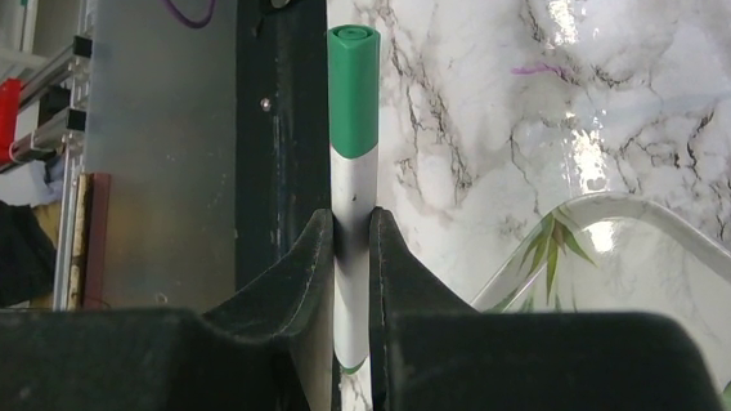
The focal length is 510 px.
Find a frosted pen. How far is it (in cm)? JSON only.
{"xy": [351, 44], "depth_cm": 11.2}
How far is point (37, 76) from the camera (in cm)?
86.4
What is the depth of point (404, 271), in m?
0.097
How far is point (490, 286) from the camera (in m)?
0.271
